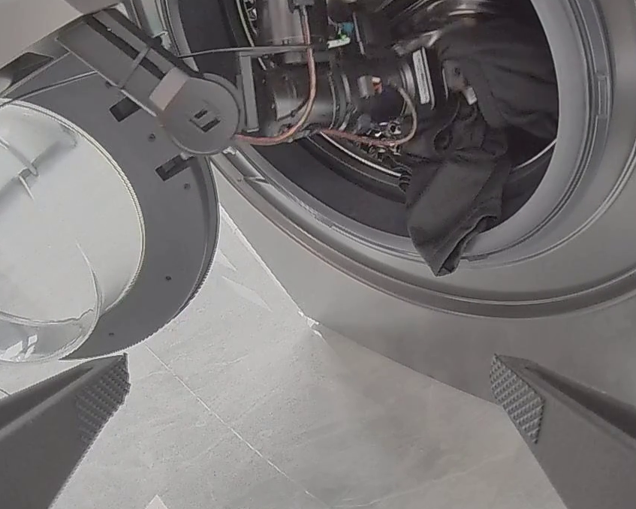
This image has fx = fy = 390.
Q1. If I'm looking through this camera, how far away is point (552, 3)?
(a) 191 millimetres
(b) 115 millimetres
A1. (b) 115 millimetres

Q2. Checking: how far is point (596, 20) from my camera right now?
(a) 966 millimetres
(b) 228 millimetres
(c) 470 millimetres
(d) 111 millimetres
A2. (d) 111 millimetres

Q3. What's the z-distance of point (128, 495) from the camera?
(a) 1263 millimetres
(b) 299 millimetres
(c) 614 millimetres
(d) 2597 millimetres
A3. (c) 614 millimetres

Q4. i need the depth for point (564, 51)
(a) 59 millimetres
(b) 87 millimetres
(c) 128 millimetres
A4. (c) 128 millimetres

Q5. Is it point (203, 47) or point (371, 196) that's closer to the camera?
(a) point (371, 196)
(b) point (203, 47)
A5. (b) point (203, 47)

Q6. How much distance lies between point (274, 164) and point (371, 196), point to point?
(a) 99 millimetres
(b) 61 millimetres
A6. (a) 99 millimetres

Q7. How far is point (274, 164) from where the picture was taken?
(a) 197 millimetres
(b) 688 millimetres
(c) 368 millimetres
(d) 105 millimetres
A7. (c) 368 millimetres

